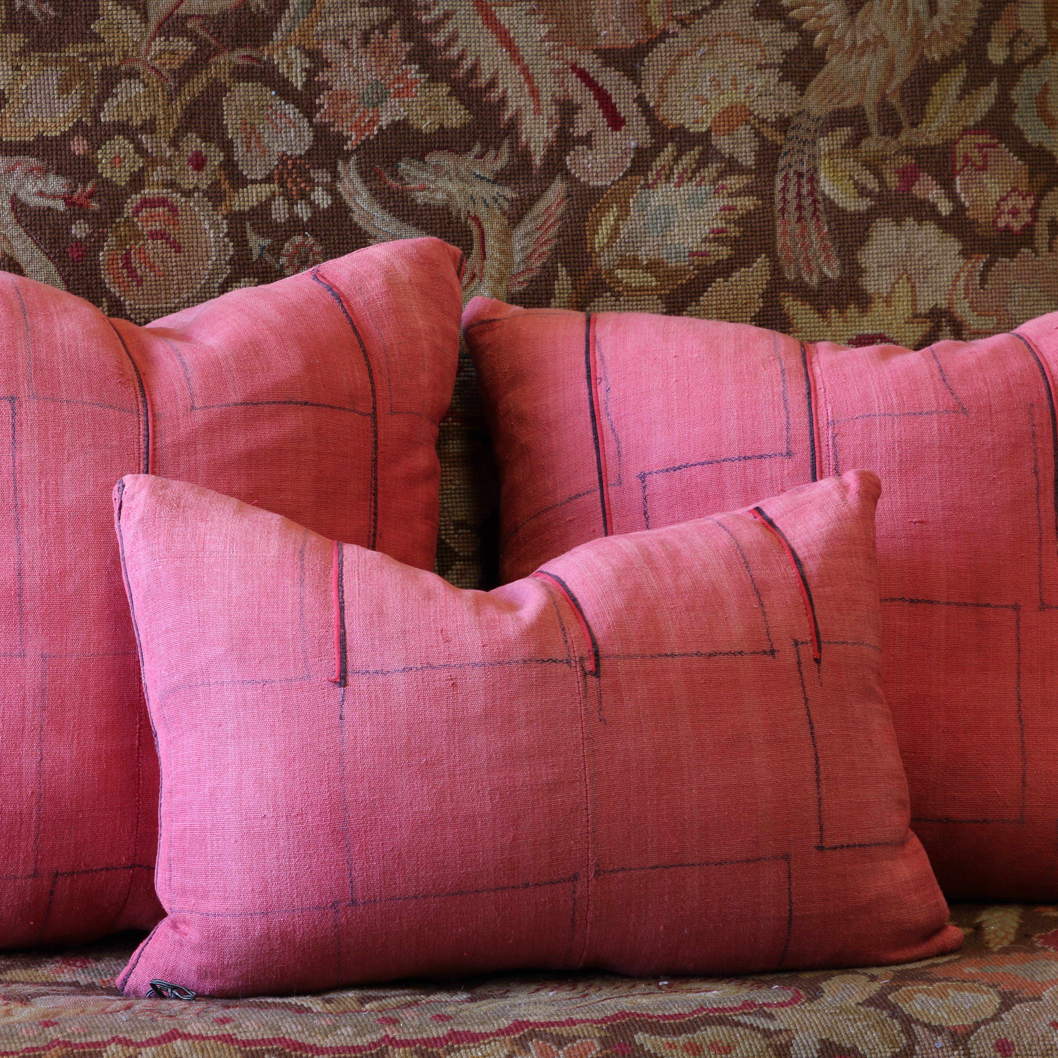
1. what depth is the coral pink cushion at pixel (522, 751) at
About 92.1 centimetres.
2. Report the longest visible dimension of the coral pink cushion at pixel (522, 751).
About 45.0 centimetres.
